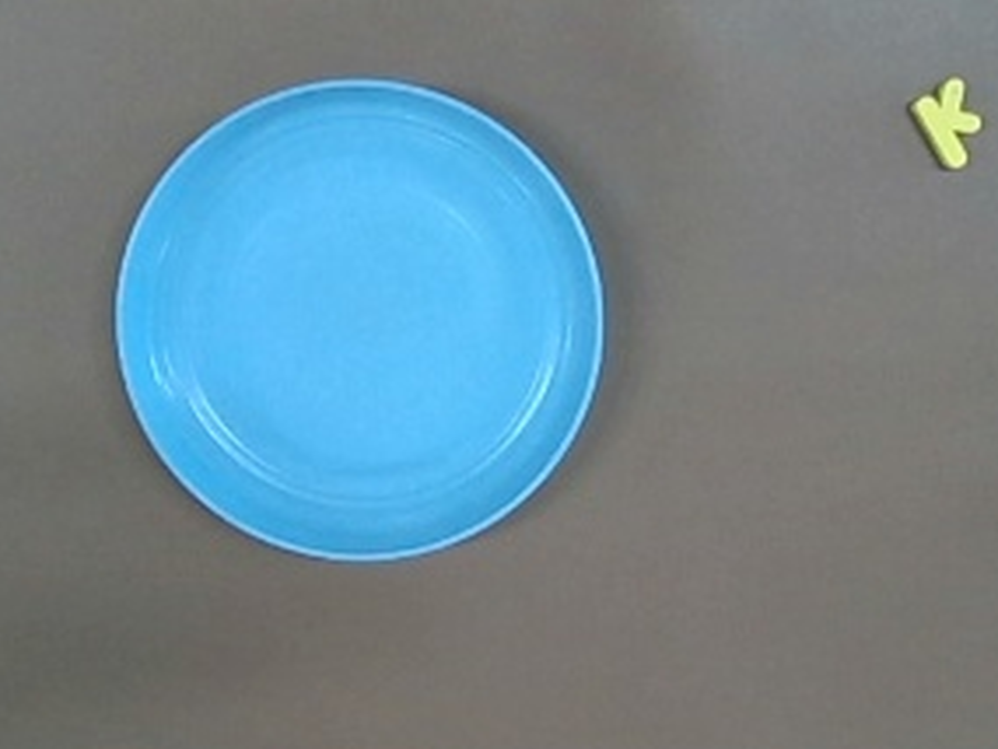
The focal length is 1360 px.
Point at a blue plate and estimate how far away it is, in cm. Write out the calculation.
Pixel: (365, 320)
Endpoints: (117, 322), (604, 322)
Apparent span = 604 - 117 = 487 px
Physical span ≈ 19.8 cm
Depth = focal length × physical span / apparent span = 1360 × 19.8 / 487 = 55.3 cm
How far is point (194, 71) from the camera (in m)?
0.561
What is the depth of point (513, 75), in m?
0.564
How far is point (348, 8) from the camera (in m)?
0.559
